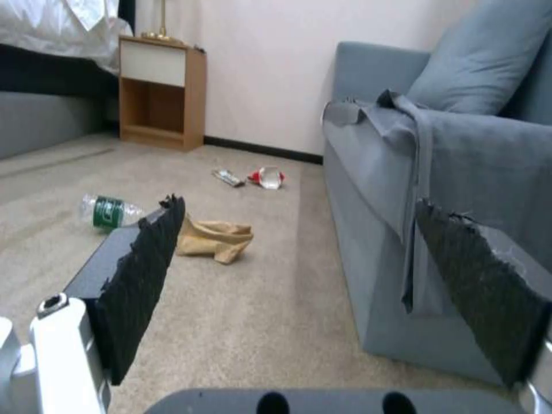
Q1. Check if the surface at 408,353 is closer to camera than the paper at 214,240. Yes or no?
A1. Yes

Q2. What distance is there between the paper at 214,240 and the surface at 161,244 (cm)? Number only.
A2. 57.8

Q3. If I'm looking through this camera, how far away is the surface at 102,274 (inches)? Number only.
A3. 3.0

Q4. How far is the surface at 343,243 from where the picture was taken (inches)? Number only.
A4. 28.8

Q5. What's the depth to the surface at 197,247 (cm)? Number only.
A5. 65.8

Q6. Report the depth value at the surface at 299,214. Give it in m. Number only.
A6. 1.012

